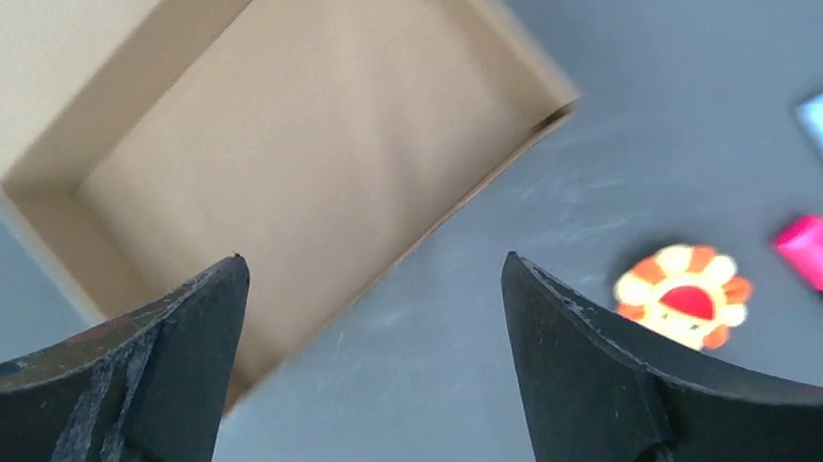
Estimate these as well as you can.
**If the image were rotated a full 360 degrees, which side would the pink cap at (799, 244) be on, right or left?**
right

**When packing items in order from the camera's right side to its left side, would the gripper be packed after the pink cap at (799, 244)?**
yes

